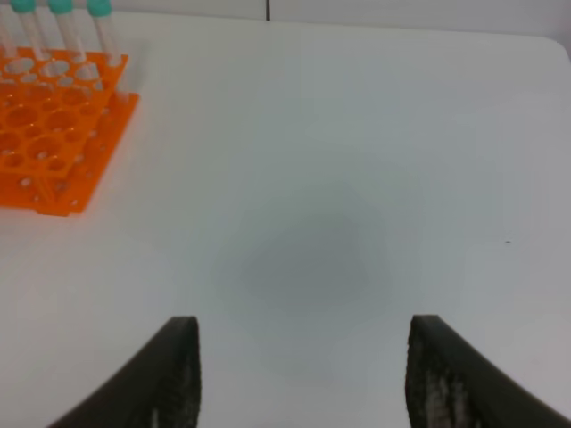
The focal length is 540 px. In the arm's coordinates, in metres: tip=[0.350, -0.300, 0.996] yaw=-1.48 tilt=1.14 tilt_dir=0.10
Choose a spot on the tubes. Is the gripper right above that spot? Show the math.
Tubes: pixel (101, 30)
Spot straight below the gripper: below the image
Offset right in the image: about -0.155 m
Offset up in the image: about 0.387 m
Image right, in the arm's axes = (cos(yaw), sin(yaw)) = (cos(-1.48), sin(-1.48)) = (0.091, -0.996)
Image up, in the arm's axes = (-sin(yaw), cos(yaw)) = (0.996, 0.091)
Move = offset right * image right + offset up * image up = -0.155 * (0.091, -0.996) + 0.387 * (0.996, 0.091) = (0.371, 0.190) m
Goal = tip + move = (0.350, -0.300) + (0.371, 0.190) = (0.721, -0.110) m
Length of the move = sqrt(0.371^2 + 0.190^2) = 0.417 m
Lined up (within 0.02 m)? 0.417 >= 0.02, so no
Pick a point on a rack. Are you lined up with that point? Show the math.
Rack: pixel (53, 134)
Spot straight below the gripper: below the image
Offset right in the image: about -0.184 m
Offset up in the image: about 0.295 m
Image right, in the arm's axes = (cos(yaw), sin(yaw)) = (cos(-1.48), sin(-1.48)) = (0.091, -0.996)
Image up, in the arm's axes = (-sin(yaw), cos(yaw)) = (0.996, 0.091)
Move = offset right * image right + offset up * image up = -0.184 * (0.091, -0.996) + 0.295 * (0.996, 0.091) = (0.277, 0.210) m
Goal = tip + move = (0.350, -0.300) + (0.277, 0.210) = (0.627, -0.090) m
Length of the move = sqrt(0.277^2 + 0.210^2) = 0.348 m
Lined up (within 0.02 m)? 0.348 >= 0.02, so no
